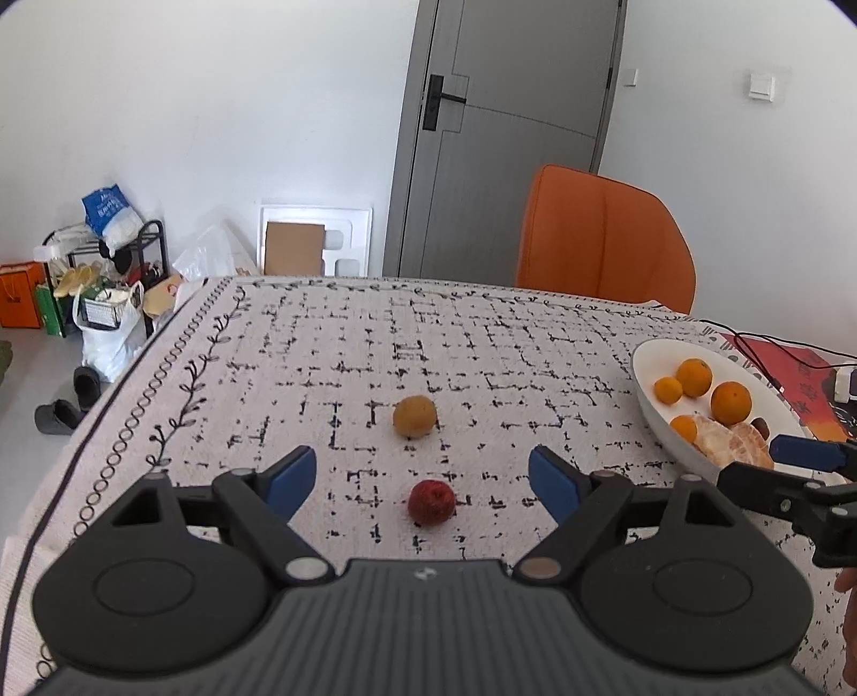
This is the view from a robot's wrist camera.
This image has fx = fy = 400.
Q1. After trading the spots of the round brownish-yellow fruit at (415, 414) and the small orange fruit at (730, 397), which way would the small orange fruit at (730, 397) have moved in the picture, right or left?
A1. Left

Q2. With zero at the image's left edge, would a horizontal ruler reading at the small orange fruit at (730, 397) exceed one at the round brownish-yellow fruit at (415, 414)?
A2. Yes

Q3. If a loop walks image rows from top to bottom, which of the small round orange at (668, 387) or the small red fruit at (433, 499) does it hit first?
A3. The small round orange

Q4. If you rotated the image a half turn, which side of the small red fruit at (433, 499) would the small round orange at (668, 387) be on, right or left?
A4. Left

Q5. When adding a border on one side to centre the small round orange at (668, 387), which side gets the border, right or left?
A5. Right

